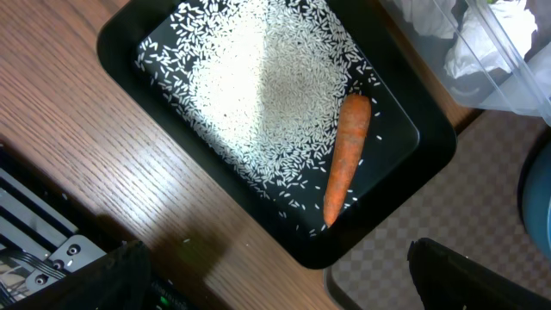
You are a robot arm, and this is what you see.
What's the remaining forward stroke to the carrot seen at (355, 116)? Answer: About 16.8 centimetres.
What's the remaining forward stroke to the black tray seen at (416, 146)? Answer: About 19.4 centimetres.
Relative to my gripper, is the black tray seen at (416, 146) on the left or the right? Answer: Right.
Lateral offset direction of the carrot relative to the TCP: left or right? Answer: Right.
